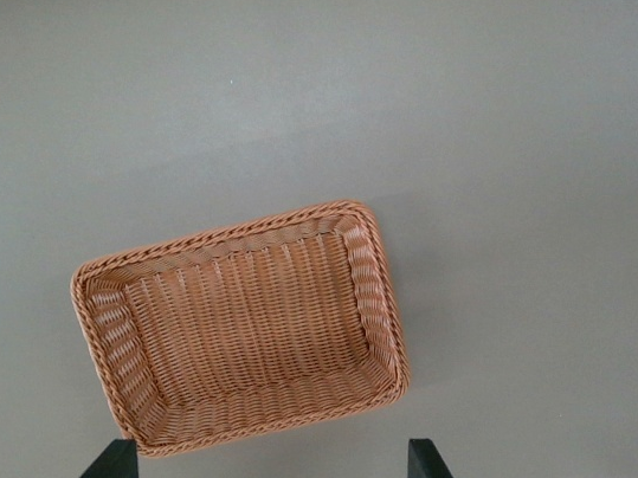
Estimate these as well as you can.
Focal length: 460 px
If we only count the gripper's forward direction, how far is the brown basket near (256, 327) from the fingertips? (Unit: mm) A rough figure will do.
roughly 405 millimetres
Relative to the hand, does the brown basket near (256, 327) fall on the left or right?
left
